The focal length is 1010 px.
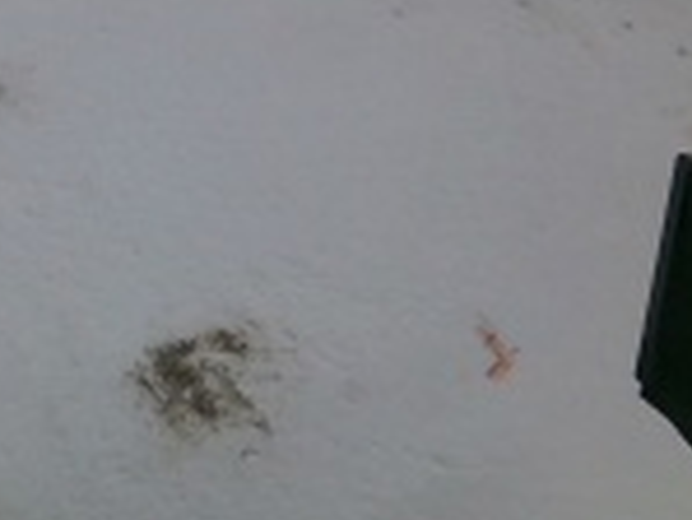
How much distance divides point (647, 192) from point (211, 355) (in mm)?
112

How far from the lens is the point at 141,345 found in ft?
0.566

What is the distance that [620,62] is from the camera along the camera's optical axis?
26.8 centimetres

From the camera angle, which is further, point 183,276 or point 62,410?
point 183,276

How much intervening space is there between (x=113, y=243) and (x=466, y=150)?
8.5cm

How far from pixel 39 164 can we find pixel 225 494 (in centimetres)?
7.2

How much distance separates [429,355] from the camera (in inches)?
7.58

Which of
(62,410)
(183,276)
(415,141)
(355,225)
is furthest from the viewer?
(415,141)

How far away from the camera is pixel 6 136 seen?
189 mm

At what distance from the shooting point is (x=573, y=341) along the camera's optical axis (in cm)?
20.6

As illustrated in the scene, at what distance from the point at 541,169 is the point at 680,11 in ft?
0.285

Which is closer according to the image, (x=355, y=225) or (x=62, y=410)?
(x=62, y=410)

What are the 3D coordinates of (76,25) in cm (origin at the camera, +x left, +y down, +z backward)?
(5.9, -5.2, -21.4)

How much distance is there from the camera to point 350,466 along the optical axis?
0.173 metres

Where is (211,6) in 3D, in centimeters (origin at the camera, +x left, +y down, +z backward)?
(3.1, -5.9, -23.2)

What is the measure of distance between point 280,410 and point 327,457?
0.010 metres

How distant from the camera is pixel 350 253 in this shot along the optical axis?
0.659ft

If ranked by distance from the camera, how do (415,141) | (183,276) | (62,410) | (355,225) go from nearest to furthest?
(62,410) < (183,276) < (355,225) < (415,141)

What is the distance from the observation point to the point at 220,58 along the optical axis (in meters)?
0.223

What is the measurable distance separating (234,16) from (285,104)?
2.9 centimetres

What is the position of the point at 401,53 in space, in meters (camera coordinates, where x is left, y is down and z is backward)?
(-0.012, -0.049, -0.243)

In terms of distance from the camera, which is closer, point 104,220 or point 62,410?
point 62,410

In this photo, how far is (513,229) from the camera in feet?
0.718
